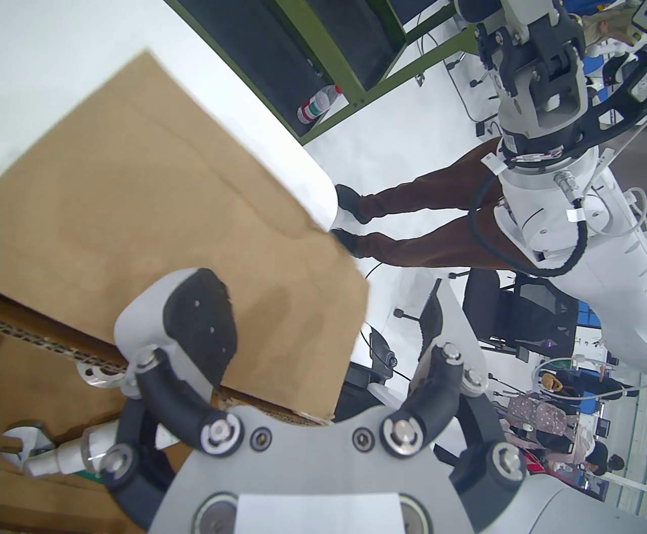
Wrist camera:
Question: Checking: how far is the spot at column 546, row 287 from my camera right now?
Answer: ~135.8 cm

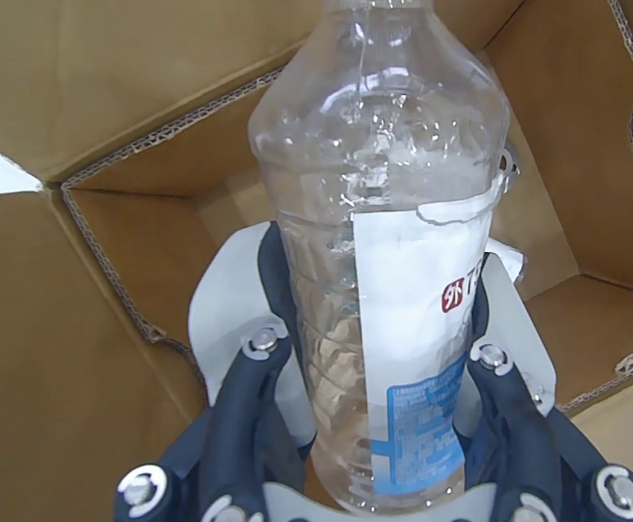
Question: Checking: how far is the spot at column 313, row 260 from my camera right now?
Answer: ~9.6 cm

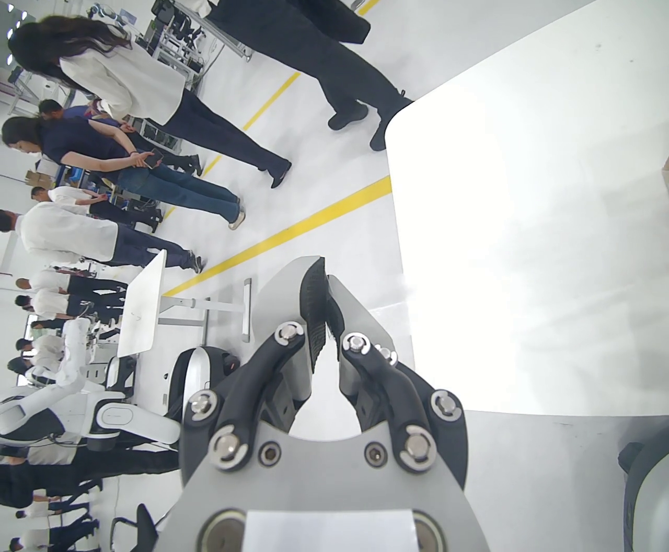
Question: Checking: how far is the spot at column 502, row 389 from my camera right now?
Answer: ~33.3 cm

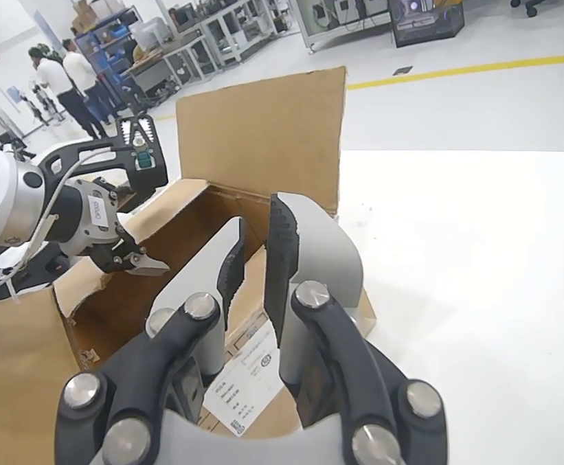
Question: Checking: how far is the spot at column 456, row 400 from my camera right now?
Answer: ~29.8 cm

